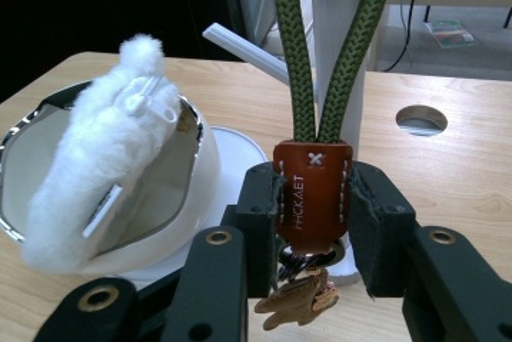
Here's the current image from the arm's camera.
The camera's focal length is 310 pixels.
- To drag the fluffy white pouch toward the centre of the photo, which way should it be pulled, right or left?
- Right.
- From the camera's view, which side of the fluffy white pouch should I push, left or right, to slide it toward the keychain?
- Left.
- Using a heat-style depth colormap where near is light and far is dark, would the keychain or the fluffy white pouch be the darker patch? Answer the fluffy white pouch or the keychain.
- The fluffy white pouch.
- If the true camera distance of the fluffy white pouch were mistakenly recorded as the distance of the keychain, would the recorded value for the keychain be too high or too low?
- Too high.
